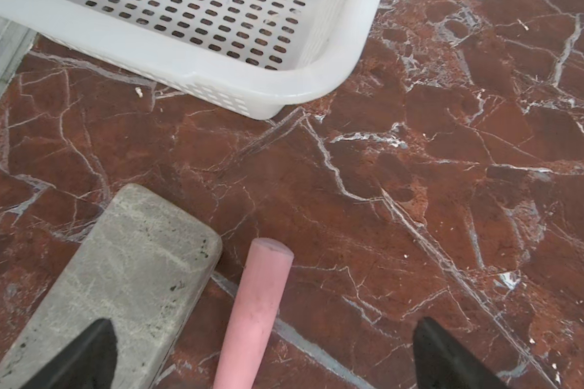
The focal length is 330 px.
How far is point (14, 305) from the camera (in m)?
0.198
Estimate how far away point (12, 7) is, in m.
0.144
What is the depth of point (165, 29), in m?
0.266
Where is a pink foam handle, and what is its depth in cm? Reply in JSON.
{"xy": [270, 258], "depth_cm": 17.8}
